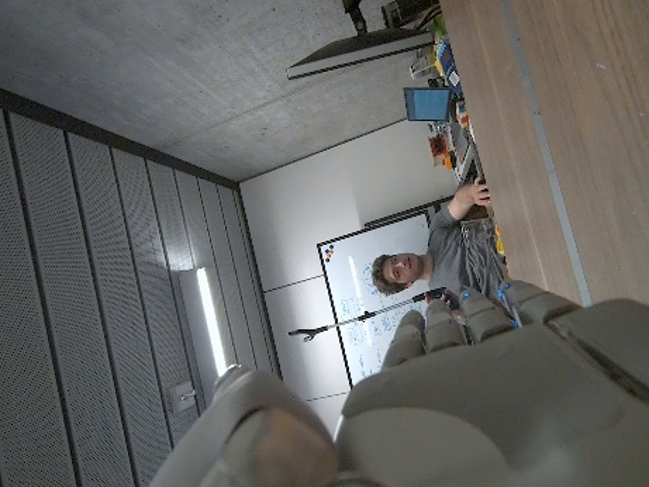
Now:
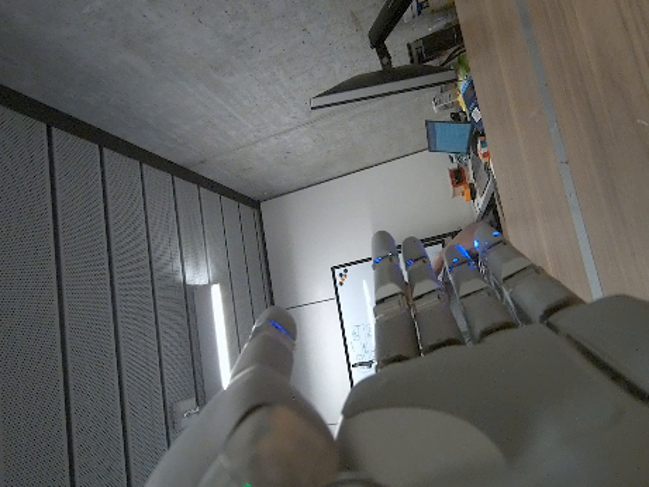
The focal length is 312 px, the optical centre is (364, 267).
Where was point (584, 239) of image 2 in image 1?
[556, 184]
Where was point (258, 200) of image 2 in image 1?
[237, 181]
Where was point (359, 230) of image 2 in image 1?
[343, 205]
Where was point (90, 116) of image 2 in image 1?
[50, 98]
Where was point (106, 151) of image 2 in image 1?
[71, 136]
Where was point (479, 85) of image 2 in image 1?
[456, 45]
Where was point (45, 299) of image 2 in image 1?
[25, 293]
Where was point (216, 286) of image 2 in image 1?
[201, 270]
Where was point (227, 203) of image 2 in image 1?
[204, 185]
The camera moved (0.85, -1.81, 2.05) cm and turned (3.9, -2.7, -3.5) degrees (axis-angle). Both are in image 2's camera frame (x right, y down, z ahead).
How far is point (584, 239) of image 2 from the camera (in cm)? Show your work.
In image 1: (556, 184)
Lens distortion: small, but non-square pixels can throw off triangulation
Depth ≈ 25.3 cm
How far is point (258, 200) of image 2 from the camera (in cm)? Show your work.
In image 1: (237, 181)
Lens distortion: small
Without the rotation = (237, 181) rotated by (-3.9, 2.7, 3.5) degrees = (260, 198)
Disparity in x = 260 − 258 = 2 px, too small to triangulate
Depth ≈ 268.6 cm
